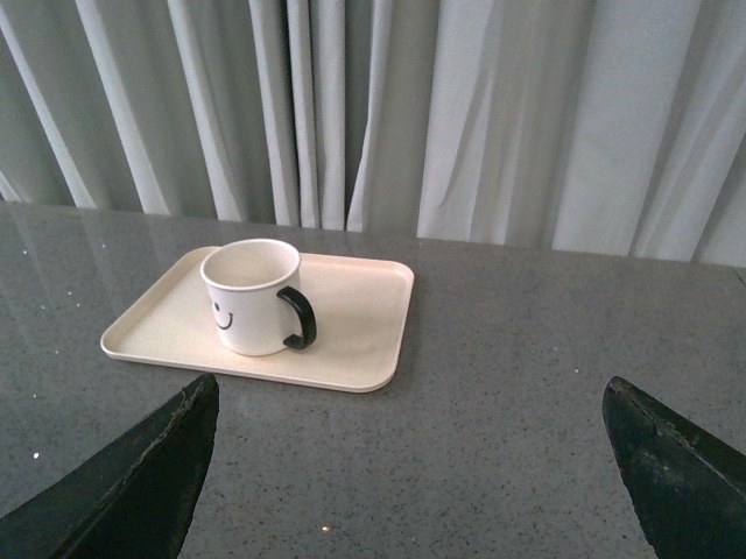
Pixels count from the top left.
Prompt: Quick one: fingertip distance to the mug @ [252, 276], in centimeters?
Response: 42.1 centimeters.

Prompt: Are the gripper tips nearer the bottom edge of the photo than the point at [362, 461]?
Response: No.

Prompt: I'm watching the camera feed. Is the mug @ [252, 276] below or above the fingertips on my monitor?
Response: Above.

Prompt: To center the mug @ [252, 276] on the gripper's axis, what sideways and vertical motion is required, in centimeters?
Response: Left by 13.9 centimeters; down by 17.2 centimeters.

